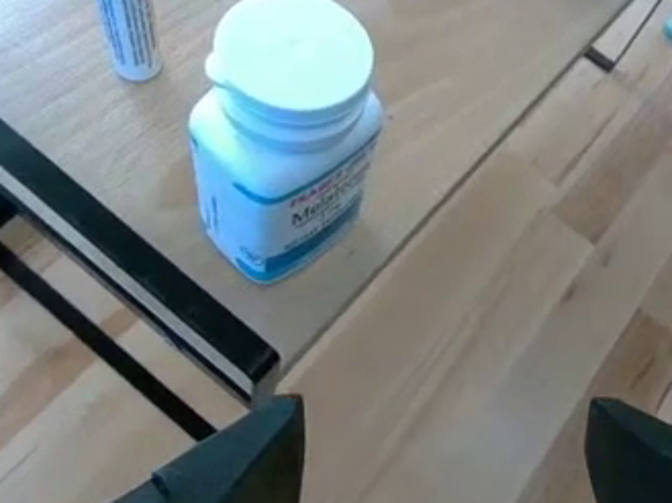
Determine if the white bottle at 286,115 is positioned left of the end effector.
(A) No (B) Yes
B

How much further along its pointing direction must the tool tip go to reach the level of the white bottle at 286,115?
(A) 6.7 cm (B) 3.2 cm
A

